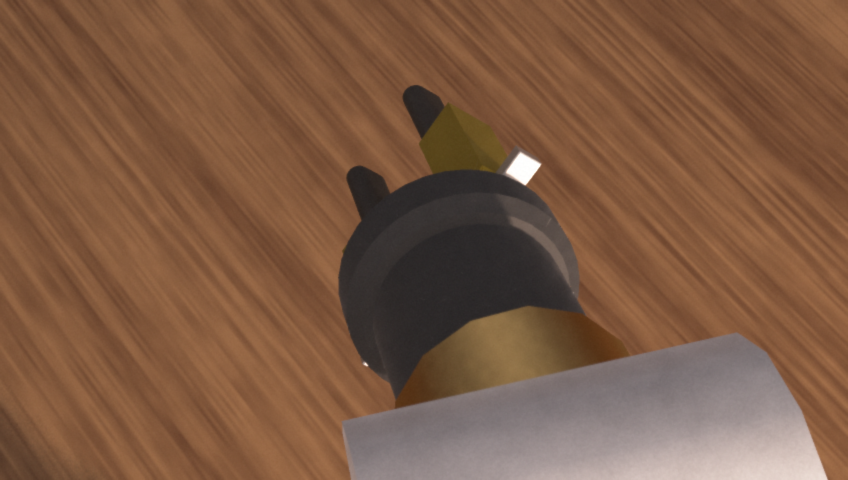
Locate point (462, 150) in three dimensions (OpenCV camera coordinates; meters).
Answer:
(0.014, -0.033, 0.574)

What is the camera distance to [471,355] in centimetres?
45.3

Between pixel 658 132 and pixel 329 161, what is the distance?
203 millimetres

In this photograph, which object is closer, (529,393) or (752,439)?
(752,439)

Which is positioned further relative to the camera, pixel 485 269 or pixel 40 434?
pixel 40 434

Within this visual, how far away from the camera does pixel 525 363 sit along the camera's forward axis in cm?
44.2

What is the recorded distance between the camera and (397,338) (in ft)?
1.64

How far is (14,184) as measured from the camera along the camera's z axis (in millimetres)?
942

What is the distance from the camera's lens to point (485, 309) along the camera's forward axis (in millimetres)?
477

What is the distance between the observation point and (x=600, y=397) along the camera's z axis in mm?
404

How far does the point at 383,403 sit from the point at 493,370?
0.43 metres

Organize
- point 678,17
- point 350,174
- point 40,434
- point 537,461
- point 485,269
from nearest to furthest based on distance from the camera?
point 537,461
point 485,269
point 350,174
point 40,434
point 678,17

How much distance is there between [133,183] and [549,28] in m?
0.28

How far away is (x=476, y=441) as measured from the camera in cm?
39.6

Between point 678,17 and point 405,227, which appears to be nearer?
point 405,227

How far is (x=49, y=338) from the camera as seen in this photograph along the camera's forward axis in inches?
35.11

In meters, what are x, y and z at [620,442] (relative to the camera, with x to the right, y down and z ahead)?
(0.050, 0.051, 0.390)

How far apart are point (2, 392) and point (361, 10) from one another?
0.33 m

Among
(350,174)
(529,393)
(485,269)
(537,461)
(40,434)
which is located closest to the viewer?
(537,461)

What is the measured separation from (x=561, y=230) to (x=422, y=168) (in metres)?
0.41

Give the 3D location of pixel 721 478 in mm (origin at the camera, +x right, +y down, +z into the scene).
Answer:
(74, 59, 384)

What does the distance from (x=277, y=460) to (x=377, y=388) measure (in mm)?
69

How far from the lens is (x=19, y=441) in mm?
862
